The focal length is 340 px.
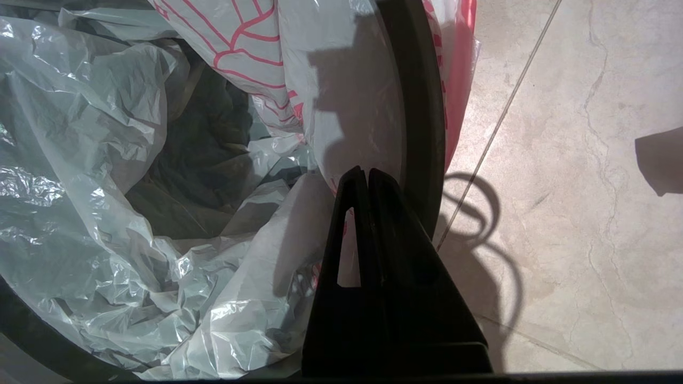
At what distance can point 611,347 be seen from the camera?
366 mm

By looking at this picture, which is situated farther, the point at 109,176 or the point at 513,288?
the point at 513,288

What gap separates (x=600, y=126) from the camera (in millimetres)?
324

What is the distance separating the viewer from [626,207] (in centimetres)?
33.4

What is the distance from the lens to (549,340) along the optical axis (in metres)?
0.379

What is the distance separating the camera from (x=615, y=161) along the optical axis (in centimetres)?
32.7

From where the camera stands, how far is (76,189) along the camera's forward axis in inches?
6.46

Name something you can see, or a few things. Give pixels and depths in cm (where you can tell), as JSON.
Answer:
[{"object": "new bag", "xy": [80, 160], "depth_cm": 16.5}, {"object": "hoop", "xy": [424, 107]}]

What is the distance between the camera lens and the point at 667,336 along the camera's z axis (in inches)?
13.87

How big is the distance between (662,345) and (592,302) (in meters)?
0.083

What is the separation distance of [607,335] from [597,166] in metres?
0.187

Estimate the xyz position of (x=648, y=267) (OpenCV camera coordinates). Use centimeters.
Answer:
(30.9, 7.8, 34.2)

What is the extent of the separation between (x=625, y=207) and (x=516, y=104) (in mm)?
148

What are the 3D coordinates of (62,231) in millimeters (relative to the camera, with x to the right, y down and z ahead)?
(-138, 20, 168)

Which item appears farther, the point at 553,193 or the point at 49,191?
the point at 553,193

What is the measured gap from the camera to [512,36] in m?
0.323

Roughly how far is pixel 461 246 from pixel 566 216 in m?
0.108
